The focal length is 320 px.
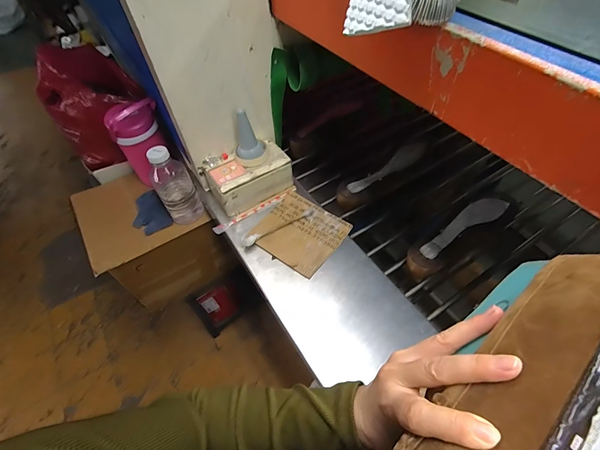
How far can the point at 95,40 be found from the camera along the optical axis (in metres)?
1.734

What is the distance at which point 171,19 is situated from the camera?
57.5 cm

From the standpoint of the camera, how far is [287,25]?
0.676m

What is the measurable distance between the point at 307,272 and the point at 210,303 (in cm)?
72.5

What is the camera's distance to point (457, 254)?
28.80 inches

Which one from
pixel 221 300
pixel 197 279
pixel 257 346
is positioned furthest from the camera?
pixel 257 346

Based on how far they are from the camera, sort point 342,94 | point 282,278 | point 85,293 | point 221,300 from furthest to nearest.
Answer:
point 85,293, point 221,300, point 342,94, point 282,278

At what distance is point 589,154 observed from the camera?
0.964 ft

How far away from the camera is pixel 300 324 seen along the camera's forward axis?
64.3 centimetres

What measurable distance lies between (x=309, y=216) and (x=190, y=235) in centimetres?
37.2

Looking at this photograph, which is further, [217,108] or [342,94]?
[342,94]

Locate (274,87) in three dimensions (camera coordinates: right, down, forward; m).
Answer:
(-0.062, -0.338, 0.793)

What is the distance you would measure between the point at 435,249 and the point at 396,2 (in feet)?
1.716

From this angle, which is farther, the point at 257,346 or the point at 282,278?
the point at 257,346

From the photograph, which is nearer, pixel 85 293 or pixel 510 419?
pixel 510 419

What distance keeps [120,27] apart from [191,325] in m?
1.159

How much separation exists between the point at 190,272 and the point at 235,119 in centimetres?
53.6

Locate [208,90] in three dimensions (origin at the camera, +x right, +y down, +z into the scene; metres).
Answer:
(-0.201, -0.296, 0.709)

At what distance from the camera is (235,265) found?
3.926 ft

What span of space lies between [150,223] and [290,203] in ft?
1.382

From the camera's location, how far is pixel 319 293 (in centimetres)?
68.3

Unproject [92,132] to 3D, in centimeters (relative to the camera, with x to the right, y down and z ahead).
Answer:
(-66.6, -29.8, 103.8)

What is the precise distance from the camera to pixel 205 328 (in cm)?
145.4
